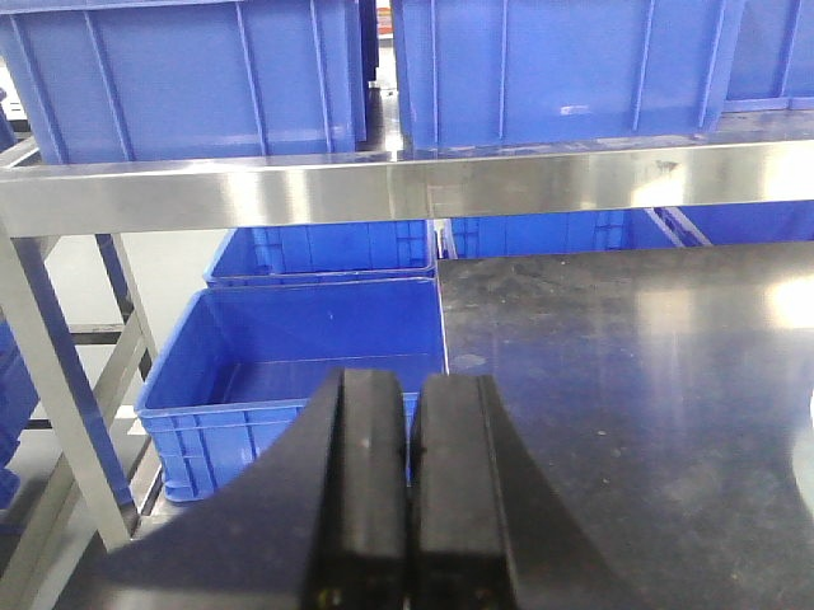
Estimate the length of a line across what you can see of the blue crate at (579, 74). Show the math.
Real size ≈ 32.0 cm
Edge pixels: (398, 74), (729, 74)
Size in the image = 729 - 398 = 331 px
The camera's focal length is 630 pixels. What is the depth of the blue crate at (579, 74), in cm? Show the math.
Depth = focal length · real size / size in the image = 630 · 32.0 / 331 = 60.9 cm
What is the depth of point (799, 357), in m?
0.459
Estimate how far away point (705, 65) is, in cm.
60.7
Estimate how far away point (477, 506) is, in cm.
7.9
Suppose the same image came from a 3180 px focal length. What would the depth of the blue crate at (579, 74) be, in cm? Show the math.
Depth = focal length · real size / size in the image = 3180 · 32.0 / 331 = 307.4 cm
